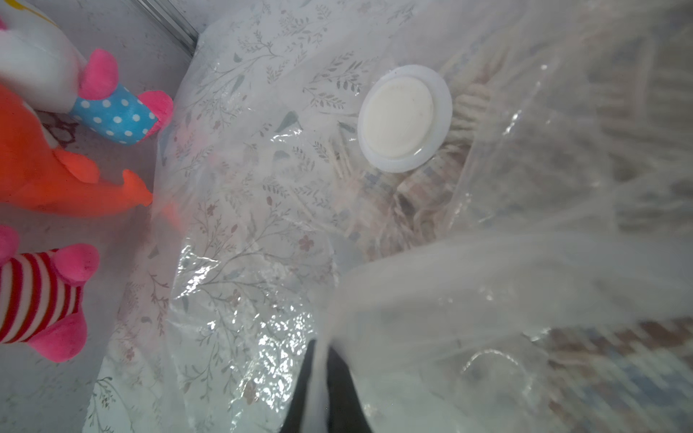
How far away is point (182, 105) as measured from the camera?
0.385 m

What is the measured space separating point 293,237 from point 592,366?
200 millimetres

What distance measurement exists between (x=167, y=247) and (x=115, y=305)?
10.7cm

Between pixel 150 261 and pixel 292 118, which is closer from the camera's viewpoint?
pixel 292 118

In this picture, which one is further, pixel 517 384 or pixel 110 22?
pixel 110 22

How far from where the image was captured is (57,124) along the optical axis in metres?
0.286

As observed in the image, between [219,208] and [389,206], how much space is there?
200 mm

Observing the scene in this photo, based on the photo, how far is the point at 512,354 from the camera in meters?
0.130

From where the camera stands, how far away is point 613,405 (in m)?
0.108

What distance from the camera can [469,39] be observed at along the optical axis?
0.185m

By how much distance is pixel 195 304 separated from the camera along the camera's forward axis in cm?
25.9

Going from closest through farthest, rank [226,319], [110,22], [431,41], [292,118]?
[431,41]
[226,319]
[292,118]
[110,22]

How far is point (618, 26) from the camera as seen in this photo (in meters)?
0.136

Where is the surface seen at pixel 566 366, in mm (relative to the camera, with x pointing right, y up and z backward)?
(114, -69, -117)

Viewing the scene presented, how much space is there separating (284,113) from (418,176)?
0.175 m

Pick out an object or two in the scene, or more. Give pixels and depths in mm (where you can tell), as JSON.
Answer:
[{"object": "vacuum bag", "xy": [244, 224], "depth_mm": 259}, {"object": "plush toys", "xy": [37, 169]}]

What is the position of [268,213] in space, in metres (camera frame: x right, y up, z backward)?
(-0.065, 0.001, -0.249)

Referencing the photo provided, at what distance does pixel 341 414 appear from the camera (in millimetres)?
60
